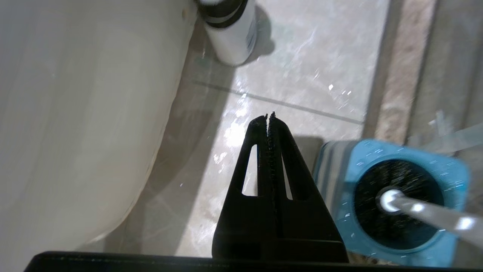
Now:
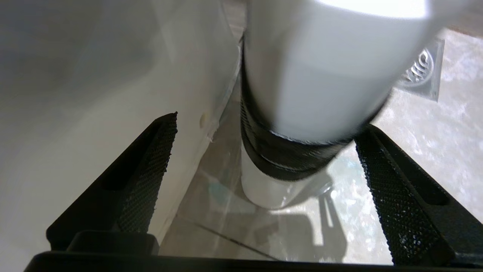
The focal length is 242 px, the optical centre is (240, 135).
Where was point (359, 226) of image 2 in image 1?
[291, 68]
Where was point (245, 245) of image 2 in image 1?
[223, 89]
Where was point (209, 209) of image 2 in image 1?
[199, 72]
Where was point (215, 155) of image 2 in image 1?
[197, 39]
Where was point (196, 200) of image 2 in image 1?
[190, 68]
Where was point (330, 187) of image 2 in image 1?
[273, 47]
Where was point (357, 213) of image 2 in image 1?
[289, 61]
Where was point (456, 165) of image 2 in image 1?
[357, 19]
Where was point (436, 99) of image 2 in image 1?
out of view
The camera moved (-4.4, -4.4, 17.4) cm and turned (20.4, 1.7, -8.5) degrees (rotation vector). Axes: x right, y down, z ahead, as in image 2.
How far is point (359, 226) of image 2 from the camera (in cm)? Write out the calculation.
Match in image 1: (291, 68)
Lens distortion: small
Without the rotation = (291, 68) rotated by (-20.4, -1.7, 8.5) degrees = (285, 163)
Parallax in x = 285 - 359 = -74 px
Pixels from centre = 285 - 240 = 45 px
Depth = (focal length * move right - pixels from centre * move ahead) / parallax = (242 * (-4.4) - 45 * 17.4) / (-74) = (-1064.8 - 783) / (-74) = -1847.8 / (-74) = 25.0 cm
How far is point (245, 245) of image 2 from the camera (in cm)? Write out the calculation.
Match in image 1: (223, 89)
Lens distortion: small
Without the rotation = (223, 89) rotated by (-20.4, -1.7, 8.5) degrees = (216, 173)
Parallax in y = 173 - 245 = -72 px
Pixels from centre = 173 - 135 = 38 px
Depth = (focal length * move down - pixels from centre * move ahead) / parallax = (242 * (-4.4) - 38 * 17.4) / (-72) = (-1064.8 - 661.2) / (-72) = -1726 / (-72) = 24.0 cm
